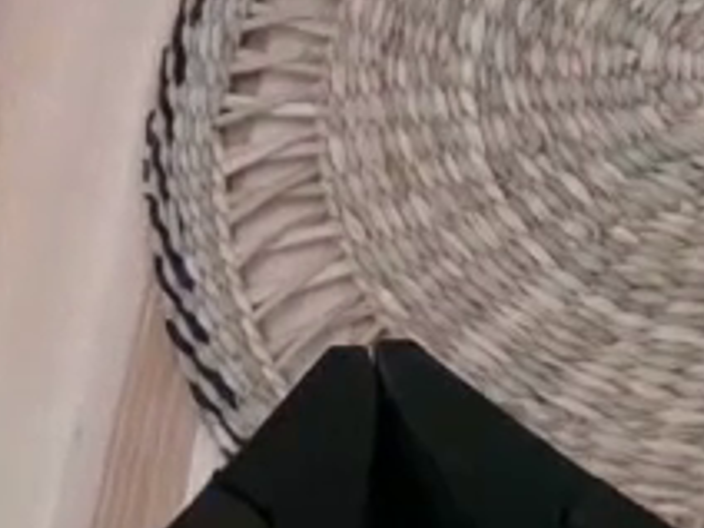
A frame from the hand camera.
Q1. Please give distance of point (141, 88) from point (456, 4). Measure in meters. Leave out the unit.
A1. 0.114

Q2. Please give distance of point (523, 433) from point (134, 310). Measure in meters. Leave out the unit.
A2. 0.275

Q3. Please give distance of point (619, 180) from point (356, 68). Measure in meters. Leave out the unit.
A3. 0.091

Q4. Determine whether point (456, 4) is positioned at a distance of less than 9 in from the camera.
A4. no

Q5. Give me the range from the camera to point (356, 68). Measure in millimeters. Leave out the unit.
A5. 345

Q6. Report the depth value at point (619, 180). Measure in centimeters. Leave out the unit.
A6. 31.1

